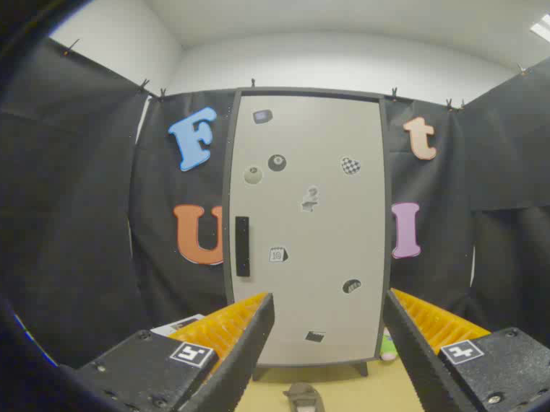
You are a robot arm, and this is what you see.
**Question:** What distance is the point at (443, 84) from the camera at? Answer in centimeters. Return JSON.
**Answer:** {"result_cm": 102.3}

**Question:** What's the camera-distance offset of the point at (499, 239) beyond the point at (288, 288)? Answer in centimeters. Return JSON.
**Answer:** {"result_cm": 15.6}

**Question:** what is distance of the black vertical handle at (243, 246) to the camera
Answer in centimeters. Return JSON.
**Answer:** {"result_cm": 44.7}

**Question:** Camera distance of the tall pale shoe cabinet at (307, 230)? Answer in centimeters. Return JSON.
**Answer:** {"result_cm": 45.2}

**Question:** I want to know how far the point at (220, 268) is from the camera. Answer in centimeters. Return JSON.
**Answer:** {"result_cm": 96.1}

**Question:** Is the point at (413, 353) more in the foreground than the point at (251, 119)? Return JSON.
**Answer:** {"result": true}

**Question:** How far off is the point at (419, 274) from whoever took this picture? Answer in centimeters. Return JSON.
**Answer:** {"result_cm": 91.7}

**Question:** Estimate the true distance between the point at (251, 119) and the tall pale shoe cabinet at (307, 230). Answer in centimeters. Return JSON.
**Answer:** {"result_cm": 29.2}

